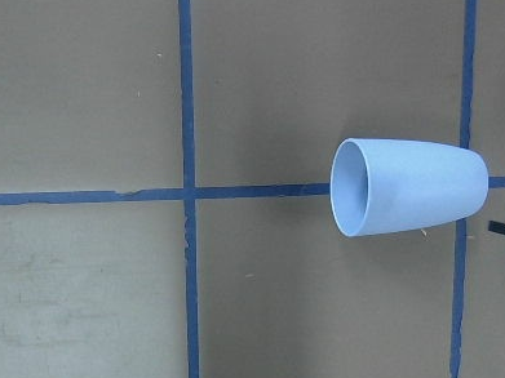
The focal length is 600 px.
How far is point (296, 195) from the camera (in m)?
0.520
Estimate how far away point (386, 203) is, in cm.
44.7
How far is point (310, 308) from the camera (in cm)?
53.5
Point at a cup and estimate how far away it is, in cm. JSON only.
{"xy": [393, 185], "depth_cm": 44.6}
